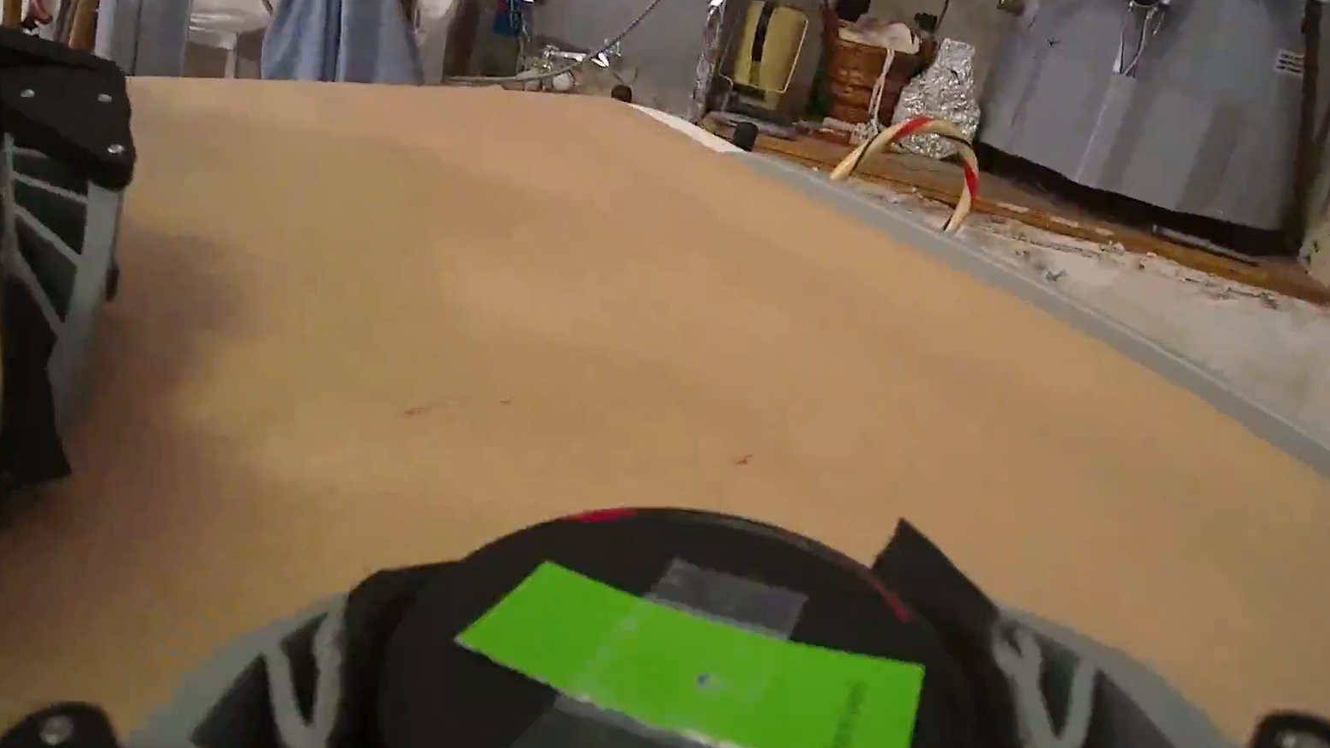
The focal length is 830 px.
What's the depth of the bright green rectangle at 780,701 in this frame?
8.8 cm.
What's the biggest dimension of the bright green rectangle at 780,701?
5.0 cm.
